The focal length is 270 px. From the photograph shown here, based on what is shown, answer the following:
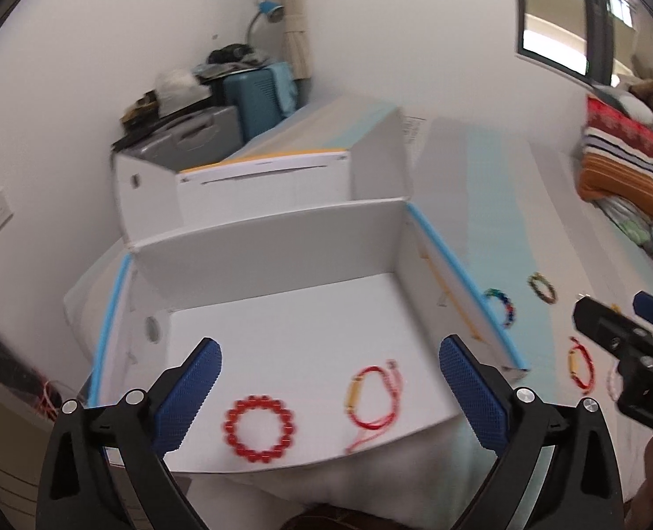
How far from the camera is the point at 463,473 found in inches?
7.47

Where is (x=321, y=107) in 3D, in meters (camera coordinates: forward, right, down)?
(1.037, -0.024, -0.680)

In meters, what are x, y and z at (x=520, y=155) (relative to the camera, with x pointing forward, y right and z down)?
(0.792, 0.749, -0.425)

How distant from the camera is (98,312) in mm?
338

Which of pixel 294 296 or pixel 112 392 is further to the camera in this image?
pixel 294 296

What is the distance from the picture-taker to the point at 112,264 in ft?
1.357

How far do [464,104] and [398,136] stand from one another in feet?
3.288

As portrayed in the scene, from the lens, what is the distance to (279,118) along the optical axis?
1.071 metres

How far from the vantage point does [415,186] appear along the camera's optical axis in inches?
23.95

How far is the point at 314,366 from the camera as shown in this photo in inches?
11.31

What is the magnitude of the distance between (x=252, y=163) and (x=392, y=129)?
0.278m

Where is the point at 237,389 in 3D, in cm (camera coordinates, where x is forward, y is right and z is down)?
(26.5, -9.7, 13.7)

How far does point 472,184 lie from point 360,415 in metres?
0.641

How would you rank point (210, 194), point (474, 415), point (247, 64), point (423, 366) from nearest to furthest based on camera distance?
point (474, 415) < point (423, 366) < point (210, 194) < point (247, 64)

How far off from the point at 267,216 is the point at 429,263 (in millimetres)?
182

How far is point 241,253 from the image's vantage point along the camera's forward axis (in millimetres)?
305

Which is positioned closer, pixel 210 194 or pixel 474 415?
pixel 474 415

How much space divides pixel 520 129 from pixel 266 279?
4.187 feet

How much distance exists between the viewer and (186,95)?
68.8 cm

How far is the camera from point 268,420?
24.1 centimetres

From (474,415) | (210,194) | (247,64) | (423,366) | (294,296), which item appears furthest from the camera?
(247,64)

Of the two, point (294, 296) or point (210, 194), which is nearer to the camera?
point (294, 296)

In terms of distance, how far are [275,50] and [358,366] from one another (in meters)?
1.361
